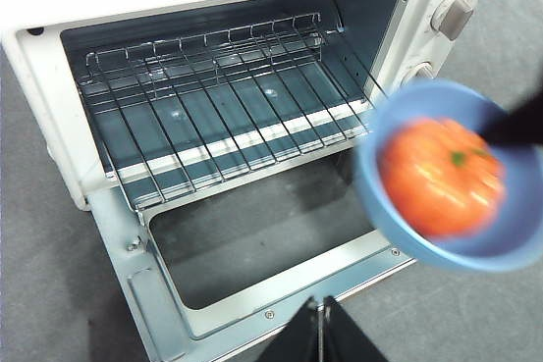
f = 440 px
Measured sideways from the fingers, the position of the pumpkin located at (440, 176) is 7.5 centimetres to the right.
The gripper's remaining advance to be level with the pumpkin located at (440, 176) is 16.7 centimetres.
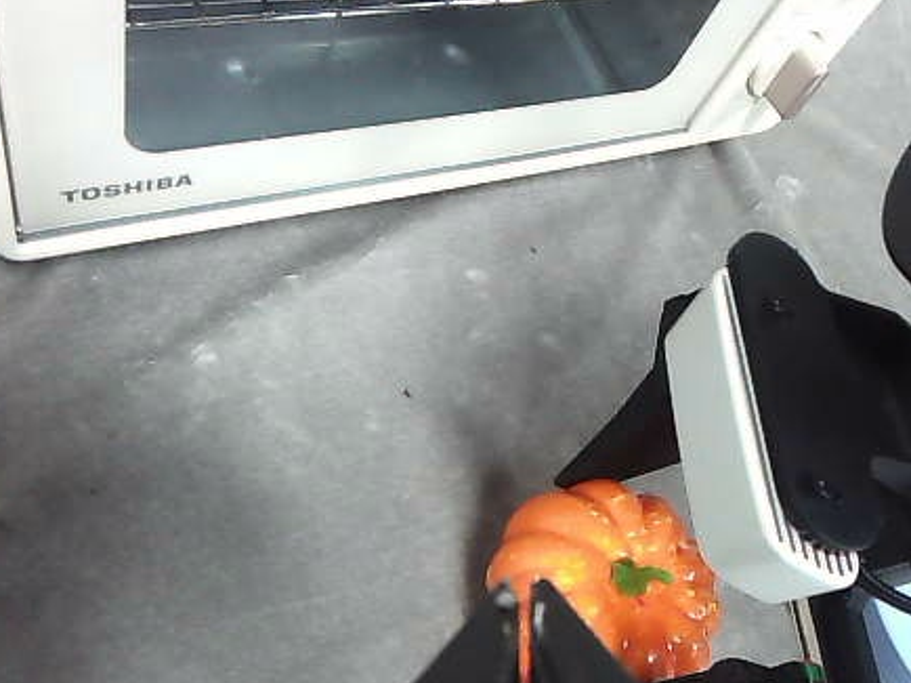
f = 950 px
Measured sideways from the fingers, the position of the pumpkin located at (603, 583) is 2.3 centimetres to the right.
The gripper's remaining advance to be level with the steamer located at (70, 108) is 17.7 centimetres.
